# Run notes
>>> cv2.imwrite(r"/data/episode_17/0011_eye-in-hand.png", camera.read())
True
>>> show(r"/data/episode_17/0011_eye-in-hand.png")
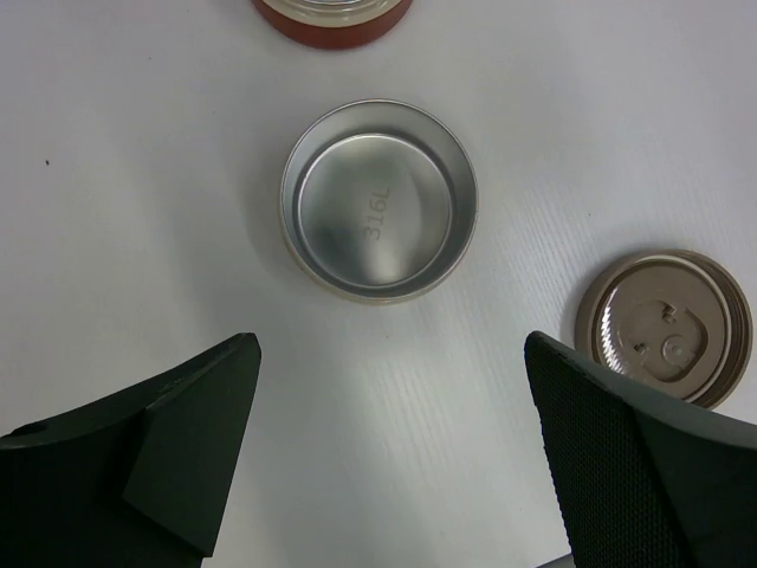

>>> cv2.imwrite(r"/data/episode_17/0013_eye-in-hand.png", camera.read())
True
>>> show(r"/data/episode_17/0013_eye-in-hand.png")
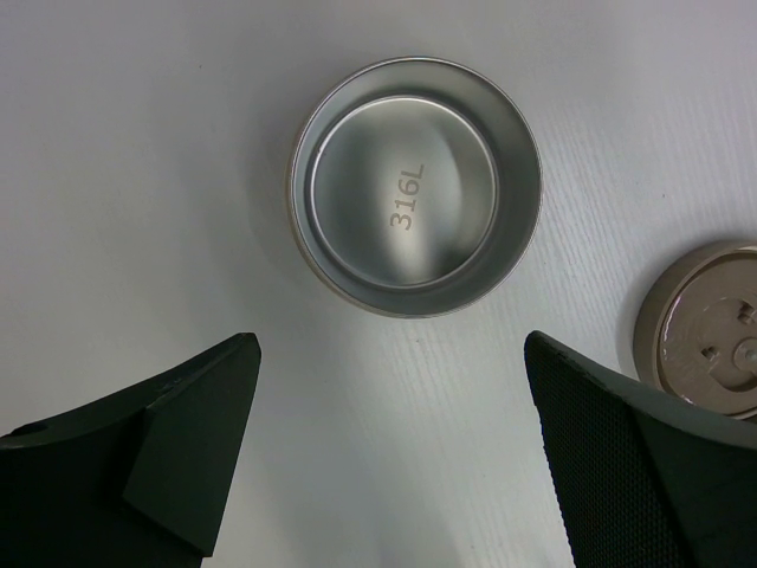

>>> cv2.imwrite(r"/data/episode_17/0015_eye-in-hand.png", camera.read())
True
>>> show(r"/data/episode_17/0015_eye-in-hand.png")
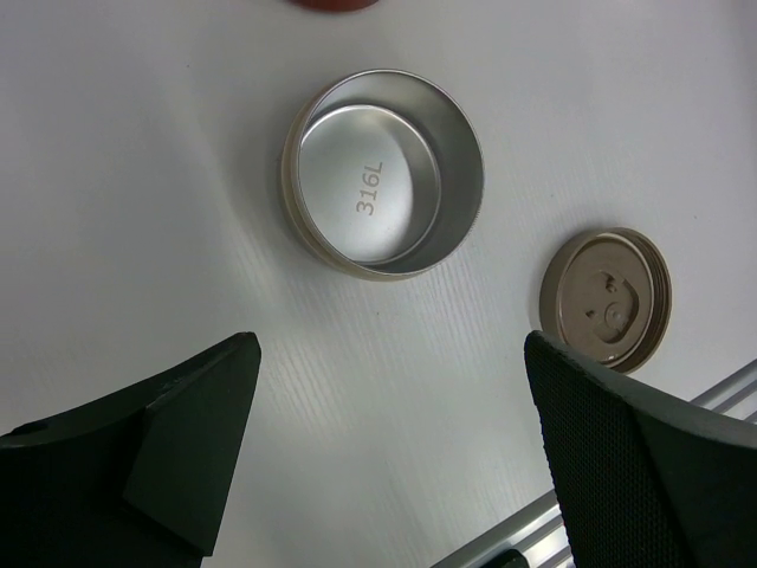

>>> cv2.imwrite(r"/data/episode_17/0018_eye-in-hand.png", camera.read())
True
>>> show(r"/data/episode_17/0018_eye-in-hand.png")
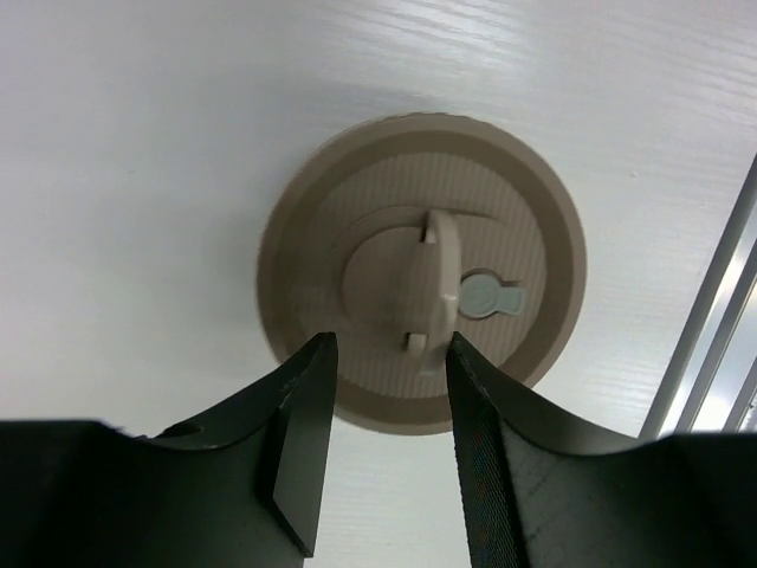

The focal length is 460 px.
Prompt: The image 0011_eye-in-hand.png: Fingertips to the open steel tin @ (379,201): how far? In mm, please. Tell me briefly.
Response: 164 millimetres in a straight line.

